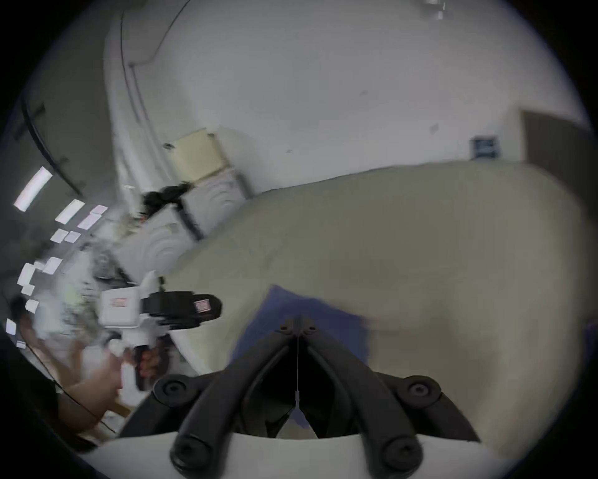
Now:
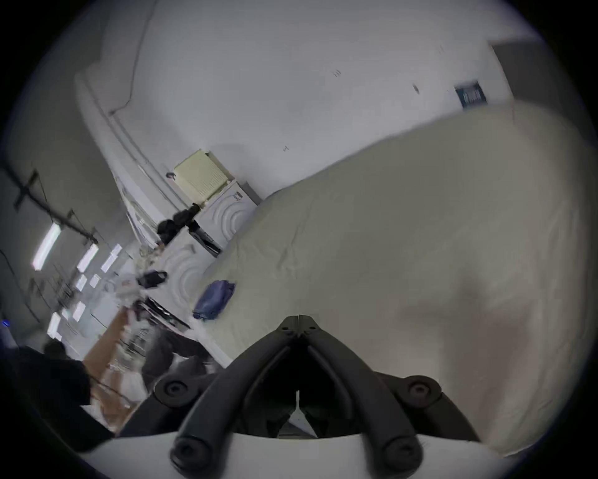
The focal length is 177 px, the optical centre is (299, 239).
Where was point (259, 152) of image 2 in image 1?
[264, 146]
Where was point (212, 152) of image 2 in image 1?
[217, 134]
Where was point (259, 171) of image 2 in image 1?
[258, 165]
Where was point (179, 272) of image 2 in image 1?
[156, 249]
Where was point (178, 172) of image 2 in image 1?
[177, 146]
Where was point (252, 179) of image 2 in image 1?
[249, 172]
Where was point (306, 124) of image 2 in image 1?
[318, 131]
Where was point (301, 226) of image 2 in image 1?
[292, 232]
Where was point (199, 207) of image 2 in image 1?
[189, 186]
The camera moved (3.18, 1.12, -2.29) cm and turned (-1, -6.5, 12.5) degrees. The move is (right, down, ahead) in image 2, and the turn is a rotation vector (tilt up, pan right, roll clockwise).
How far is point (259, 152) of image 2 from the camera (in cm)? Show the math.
Match in image 1: (264, 146)
Lens distortion: too large to triangulate
Estimated depth ≈ 135.0 cm
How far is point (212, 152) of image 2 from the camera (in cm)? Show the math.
Match in image 1: (217, 134)
Lens distortion: too large to triangulate
Estimated depth ≈ 154.8 cm
